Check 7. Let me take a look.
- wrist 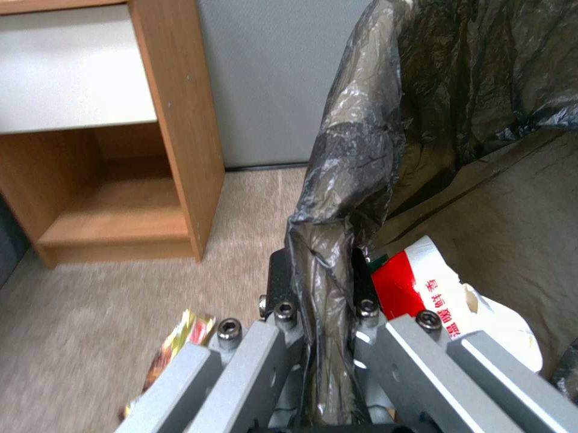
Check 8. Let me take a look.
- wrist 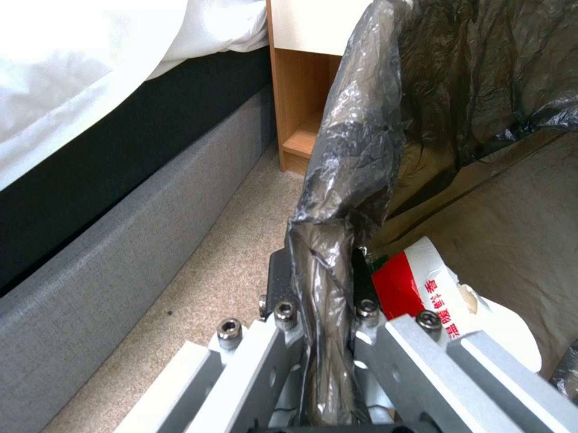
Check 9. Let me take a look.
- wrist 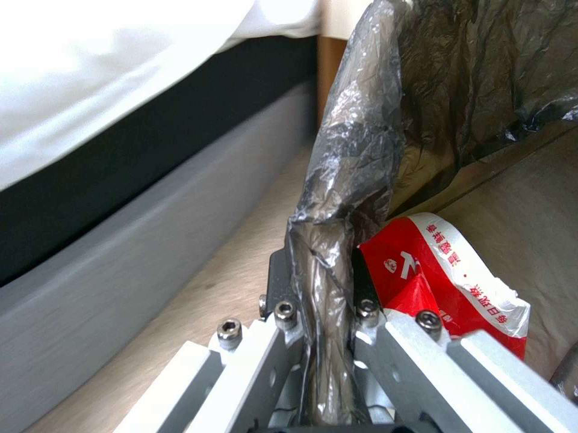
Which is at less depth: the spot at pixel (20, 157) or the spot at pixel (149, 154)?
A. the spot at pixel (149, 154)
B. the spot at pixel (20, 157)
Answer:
B
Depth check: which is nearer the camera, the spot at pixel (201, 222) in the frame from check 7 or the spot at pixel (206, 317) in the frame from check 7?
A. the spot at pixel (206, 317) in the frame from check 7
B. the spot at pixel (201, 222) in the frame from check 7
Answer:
A
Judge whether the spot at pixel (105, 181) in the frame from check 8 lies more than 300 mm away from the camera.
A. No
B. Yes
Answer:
B
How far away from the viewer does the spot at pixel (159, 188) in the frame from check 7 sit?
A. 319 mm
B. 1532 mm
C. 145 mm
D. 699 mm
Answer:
D
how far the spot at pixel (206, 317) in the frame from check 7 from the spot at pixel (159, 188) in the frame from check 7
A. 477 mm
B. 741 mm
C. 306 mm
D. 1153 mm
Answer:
C
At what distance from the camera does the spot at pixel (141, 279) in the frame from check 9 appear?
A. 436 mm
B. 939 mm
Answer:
A
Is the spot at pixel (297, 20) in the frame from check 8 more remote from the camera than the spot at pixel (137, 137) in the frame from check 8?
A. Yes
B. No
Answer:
A
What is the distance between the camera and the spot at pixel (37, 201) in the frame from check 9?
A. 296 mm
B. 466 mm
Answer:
A
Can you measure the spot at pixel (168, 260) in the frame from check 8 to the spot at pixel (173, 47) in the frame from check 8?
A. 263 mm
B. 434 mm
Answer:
A
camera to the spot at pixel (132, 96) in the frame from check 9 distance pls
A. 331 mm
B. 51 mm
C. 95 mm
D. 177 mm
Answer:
A
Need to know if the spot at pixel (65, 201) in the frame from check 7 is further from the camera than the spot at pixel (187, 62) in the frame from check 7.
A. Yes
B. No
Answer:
A
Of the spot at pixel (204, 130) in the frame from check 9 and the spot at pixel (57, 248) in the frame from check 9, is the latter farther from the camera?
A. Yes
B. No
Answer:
B
